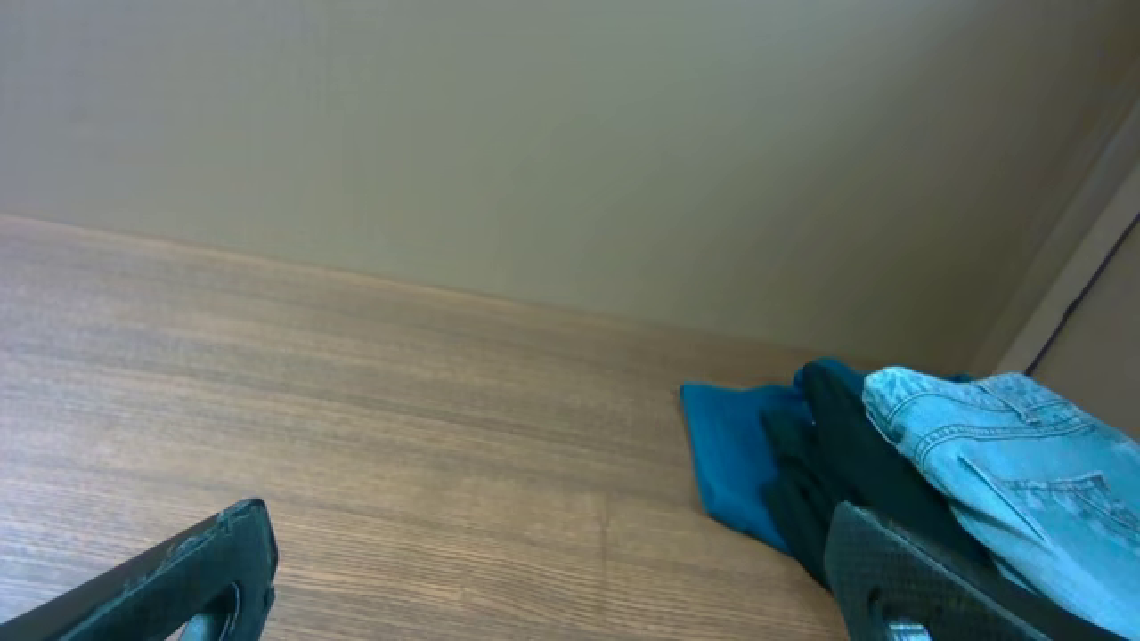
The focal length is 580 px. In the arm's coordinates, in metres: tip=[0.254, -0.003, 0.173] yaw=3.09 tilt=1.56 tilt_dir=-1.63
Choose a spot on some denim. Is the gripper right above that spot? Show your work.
Denim: at (1030, 465)
Going straight down, the gripper lands: below the image
Offset right in the image ~ 0.347 m
Offset up in the image ~ 0.241 m
Image right, in the arm's axes = (cos(yaw), sin(yaw)) = (cos(3.09), sin(3.09)) = (-0.999, 0.052)
Image up, in the arm's axes = (-sin(yaw), cos(yaw)) = (-0.052, -0.999)
Move = offset right * image right + offset up * image up = 0.347 * (-0.999, 0.052) + 0.241 * (-0.052, -0.999) = (-0.359, -0.223) m
New position = tip + move = (0.254, -0.003) + (-0.359, -0.223) = (-0.105, -0.226) m
Distance to move = sqrt((-0.359)**2 + (-0.223)**2) = 0.423 m
Lined up (within 0.02 m)? 0.423 >= 0.02, so no
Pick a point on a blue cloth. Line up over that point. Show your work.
Blue cloth: at (734, 463)
Going straight down, the gripper lands: below the image
Offset right in the image ~ 0.160 m
Offset up in the image ~ 0.267 m
Image right, in the arm's axes = (cos(yaw), sin(yaw)) = (cos(3.09), sin(3.09)) = (-0.999, 0.052)
Image up, in the arm's axes = (-sin(yaw), cos(yaw)) = (-0.052, -0.999)
Move = offset right * image right + offset up * image up = 0.160 * (-0.999, 0.052) + 0.267 * (-0.052, -0.999) = (-0.174, -0.258) m
New position = tip + move = (0.254, -0.003) + (-0.174, -0.258) = (0.080, -0.261) m
Distance to move = sqrt((-0.174)**2 + (-0.258)**2) = 0.311 m
Already lined up (within 0.02 m)? 0.311 >= 0.02, so no
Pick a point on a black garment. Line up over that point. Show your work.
Black garment: at (838, 456)
Going straight down, the gripper lands: below the image
Offset right in the image ~ 0.210 m
Offset up in the image ~ 0.236 m
Image right, in the arm's axes = (cos(yaw), sin(yaw)) = (cos(3.09), sin(3.09)) = (-0.999, 0.052)
Image up, in the arm's axes = (-sin(yaw), cos(yaw)) = (-0.052, -0.999)
Move = offset right * image right + offset up * image up = 0.210 * (-0.999, 0.052) + 0.236 * (-0.052, -0.999) = (-0.222, -0.225) m
New position = tip + move = (0.254, -0.003) + (-0.222, -0.225) = (0.032, -0.228) m
Distance to move = sqrt((-0.222)**2 + (-0.225)**2) = 0.316 m
Already lined up (within 0.02 m)? 0.316 >= 0.02, so no
